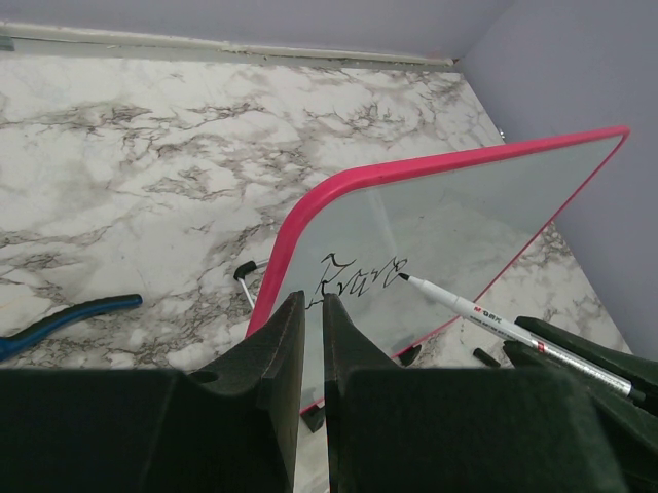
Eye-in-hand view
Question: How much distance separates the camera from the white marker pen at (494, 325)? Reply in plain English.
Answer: The white marker pen at (494, 325) sits 21.8 centimeters from the camera.

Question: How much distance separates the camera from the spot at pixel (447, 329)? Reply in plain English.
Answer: The camera is separated from the spot at pixel (447, 329) by 52.4 centimeters.

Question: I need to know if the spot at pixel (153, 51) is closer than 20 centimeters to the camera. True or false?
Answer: false

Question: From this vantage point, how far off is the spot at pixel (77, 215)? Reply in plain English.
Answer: The spot at pixel (77, 215) is at a depth of 35.5 centimeters.

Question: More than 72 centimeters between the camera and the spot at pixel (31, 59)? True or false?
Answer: false

